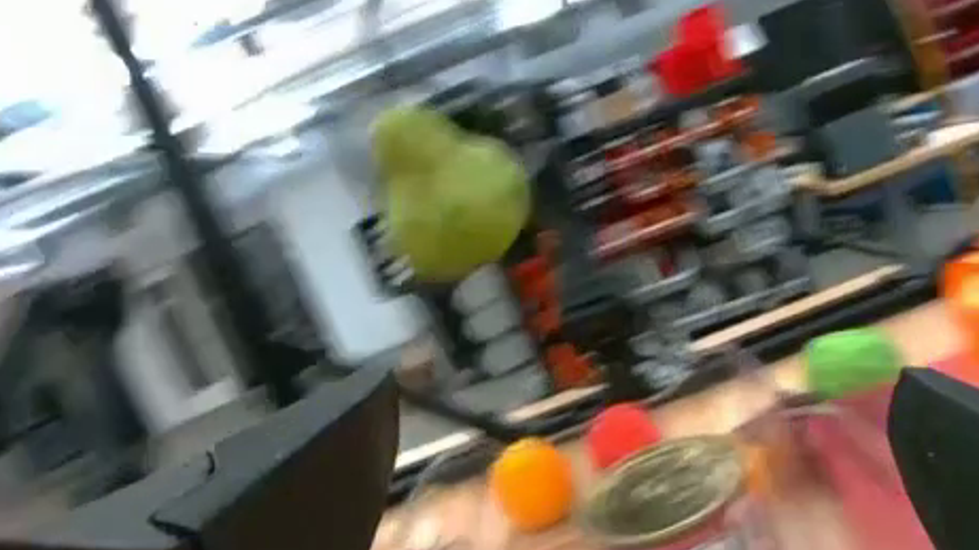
Input: Up or down in my own frame, to aim at the can seen at (672, 517)? Answer in a sentence.
Output: The answer is down.
Input: Please say whether the can seen at (672, 517) lies to the right of the robot's hand. Return a boolean.
Output: True
Input: How far away does the can seen at (672, 517) sit from the point where this was shot? Tell me briefly.
Output: Close to 11.8 inches.
